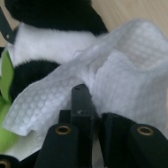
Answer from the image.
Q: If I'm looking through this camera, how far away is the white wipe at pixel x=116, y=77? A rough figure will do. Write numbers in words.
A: Four inches.
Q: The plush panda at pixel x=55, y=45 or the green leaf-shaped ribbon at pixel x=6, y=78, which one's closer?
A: The green leaf-shaped ribbon.
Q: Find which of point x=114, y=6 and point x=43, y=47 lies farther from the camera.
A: Point x=114, y=6.
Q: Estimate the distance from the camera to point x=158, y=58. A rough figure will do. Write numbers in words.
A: Five inches.
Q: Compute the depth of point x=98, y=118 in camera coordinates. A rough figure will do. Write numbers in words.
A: Four inches.
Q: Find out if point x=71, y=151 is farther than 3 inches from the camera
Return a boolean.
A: False
